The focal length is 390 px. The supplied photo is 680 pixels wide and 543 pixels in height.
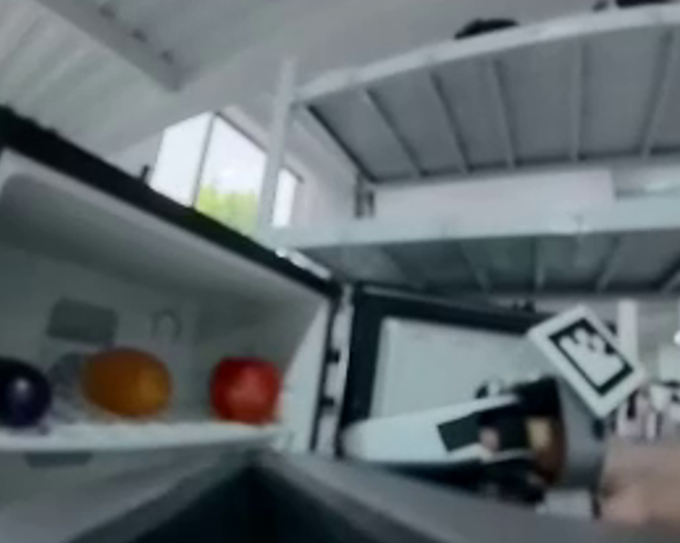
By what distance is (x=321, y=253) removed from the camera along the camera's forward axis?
0.924 m

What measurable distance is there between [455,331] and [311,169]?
361.3 cm

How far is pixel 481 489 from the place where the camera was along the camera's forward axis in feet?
0.697

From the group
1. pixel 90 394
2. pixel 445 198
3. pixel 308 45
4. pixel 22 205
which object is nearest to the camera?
pixel 22 205

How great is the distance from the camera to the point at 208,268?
0.350 m

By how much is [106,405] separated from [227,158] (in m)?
3.858

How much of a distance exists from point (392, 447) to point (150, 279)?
333 mm

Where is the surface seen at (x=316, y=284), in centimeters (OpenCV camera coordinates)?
(-2.6, 1.5, 44.5)

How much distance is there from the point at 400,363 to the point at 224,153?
149.10 inches

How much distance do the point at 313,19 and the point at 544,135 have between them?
135.1 cm

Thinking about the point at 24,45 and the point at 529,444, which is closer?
the point at 529,444

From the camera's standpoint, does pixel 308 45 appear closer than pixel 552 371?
No

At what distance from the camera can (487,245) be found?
772mm

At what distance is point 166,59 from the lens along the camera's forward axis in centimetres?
215.4

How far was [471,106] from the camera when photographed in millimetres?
1041

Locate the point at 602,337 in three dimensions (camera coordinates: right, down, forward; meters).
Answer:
(0.174, 0.043, 0.248)

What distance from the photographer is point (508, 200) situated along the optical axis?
129.2cm

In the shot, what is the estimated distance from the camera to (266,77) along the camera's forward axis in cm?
203.3

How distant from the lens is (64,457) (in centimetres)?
35.1

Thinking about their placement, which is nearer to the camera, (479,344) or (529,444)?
(529,444)

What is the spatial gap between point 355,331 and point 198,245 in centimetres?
22.1

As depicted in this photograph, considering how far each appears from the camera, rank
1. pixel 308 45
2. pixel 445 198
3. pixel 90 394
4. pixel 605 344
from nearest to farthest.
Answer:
pixel 605 344, pixel 90 394, pixel 445 198, pixel 308 45

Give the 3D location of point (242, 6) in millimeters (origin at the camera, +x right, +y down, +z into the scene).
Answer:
(-456, -1409, 1800)
